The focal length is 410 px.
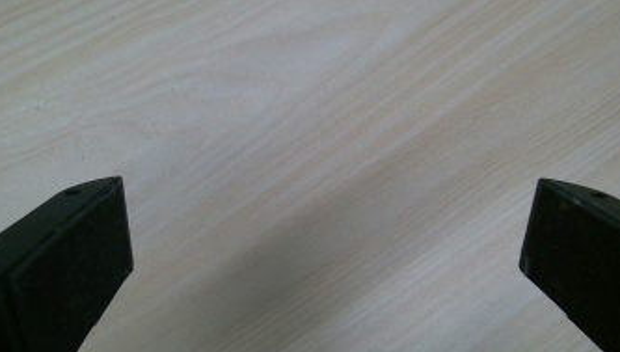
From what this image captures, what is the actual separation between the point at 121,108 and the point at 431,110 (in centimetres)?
12.8

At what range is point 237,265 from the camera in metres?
0.152

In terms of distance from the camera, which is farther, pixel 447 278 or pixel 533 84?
pixel 533 84

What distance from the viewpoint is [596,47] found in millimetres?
193

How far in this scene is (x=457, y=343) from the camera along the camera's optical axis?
15.5 centimetres

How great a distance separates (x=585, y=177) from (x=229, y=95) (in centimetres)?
15.6

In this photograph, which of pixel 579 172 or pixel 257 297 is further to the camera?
pixel 579 172

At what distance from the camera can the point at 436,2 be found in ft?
0.618

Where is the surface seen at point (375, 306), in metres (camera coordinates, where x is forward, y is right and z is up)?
(0.155, 0.025, -0.050)

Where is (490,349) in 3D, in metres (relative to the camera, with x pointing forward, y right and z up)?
(0.156, 0.070, -0.068)

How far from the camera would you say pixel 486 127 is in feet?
0.581

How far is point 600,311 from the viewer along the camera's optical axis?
74 millimetres

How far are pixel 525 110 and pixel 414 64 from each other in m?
0.054

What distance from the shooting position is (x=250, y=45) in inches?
6.80

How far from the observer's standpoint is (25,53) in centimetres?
16.1

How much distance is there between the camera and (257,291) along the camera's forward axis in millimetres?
151

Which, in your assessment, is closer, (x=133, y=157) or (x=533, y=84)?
(x=133, y=157)

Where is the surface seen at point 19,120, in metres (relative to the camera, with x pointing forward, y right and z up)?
(0.154, -0.114, 0.022)

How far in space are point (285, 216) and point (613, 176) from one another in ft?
0.474

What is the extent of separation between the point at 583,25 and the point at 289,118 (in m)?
0.147

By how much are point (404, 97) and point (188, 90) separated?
0.091 meters
